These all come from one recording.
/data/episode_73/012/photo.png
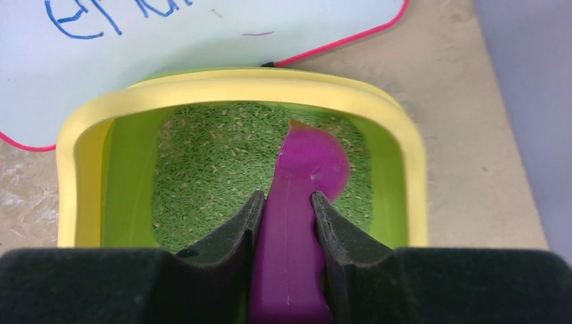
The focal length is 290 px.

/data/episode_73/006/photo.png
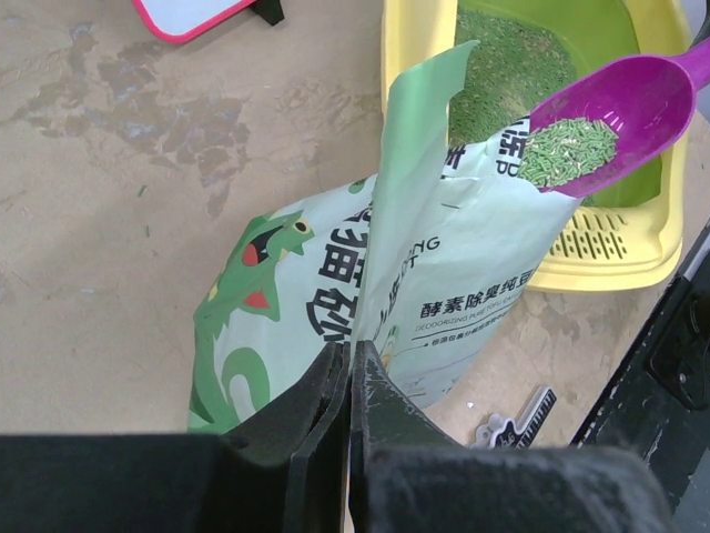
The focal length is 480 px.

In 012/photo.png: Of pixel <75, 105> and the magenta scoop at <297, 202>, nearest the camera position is the magenta scoop at <297, 202>.
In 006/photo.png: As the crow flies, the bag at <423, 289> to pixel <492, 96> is 35.9 cm.
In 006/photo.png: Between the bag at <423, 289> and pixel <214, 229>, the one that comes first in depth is the bag at <423, 289>.
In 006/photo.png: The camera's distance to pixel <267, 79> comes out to 44.7 cm.
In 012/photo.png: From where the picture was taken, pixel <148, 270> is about 3.3 cm away.
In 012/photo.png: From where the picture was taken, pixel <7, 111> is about 26.1 cm away.
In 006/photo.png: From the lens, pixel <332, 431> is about 8.1 cm away.
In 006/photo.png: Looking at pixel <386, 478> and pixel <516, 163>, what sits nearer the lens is pixel <386, 478>.
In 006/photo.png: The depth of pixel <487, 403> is 41.4 cm.
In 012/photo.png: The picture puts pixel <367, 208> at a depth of 32.6 cm.
